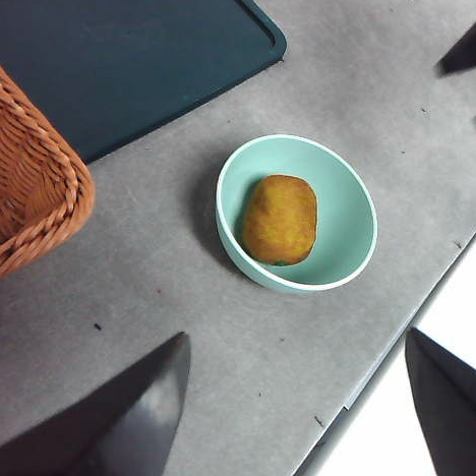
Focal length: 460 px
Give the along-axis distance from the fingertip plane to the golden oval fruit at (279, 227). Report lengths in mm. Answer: Around 194 mm to go.
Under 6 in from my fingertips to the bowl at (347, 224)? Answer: no
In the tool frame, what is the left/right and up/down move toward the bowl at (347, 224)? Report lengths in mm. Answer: The alignment correction needed for the bowl at (347, 224) in the gripper frame is 36 mm to the right and 49 mm down.
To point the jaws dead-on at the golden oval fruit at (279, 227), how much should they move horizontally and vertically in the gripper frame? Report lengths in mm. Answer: You'd move 15 mm to the left and 37 mm down.
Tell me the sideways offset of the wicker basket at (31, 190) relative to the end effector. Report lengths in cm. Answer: Close to 16.2 cm to the left.
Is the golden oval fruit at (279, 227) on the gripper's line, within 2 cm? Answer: no
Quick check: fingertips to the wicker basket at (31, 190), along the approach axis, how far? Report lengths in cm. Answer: Something like 16.4 cm.
